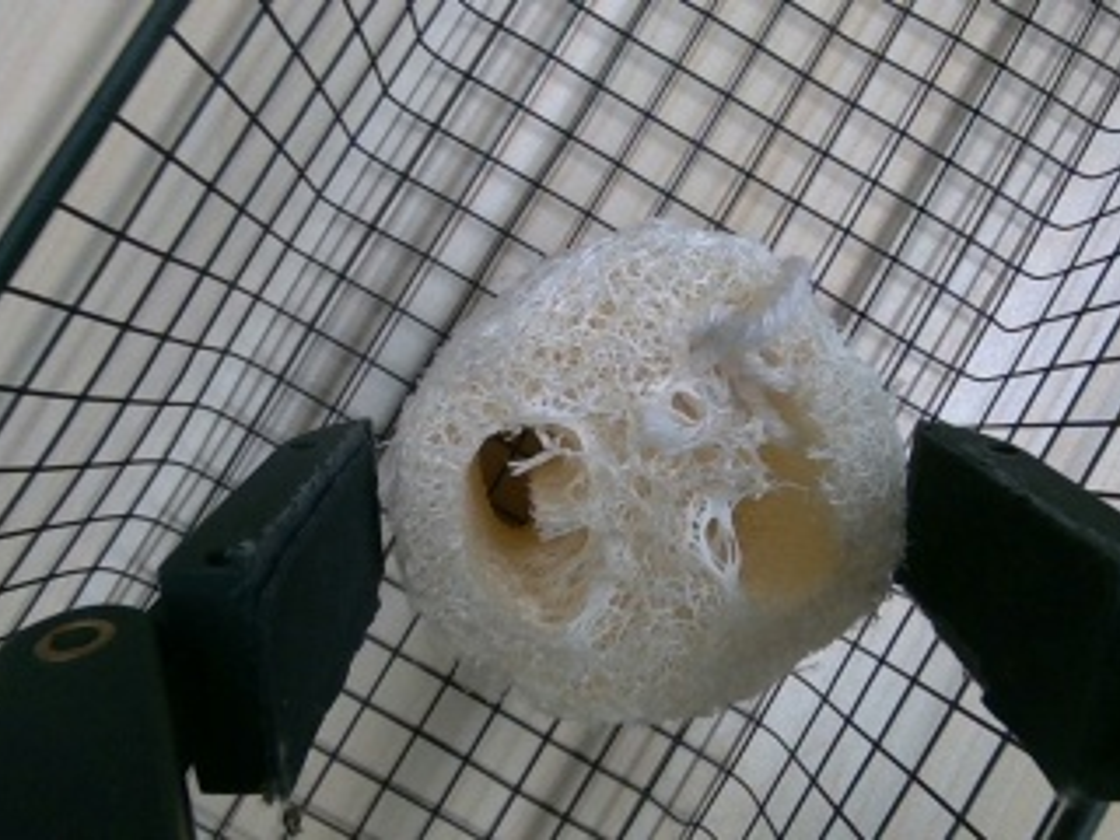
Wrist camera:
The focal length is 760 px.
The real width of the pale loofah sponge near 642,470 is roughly 5.4 cm.
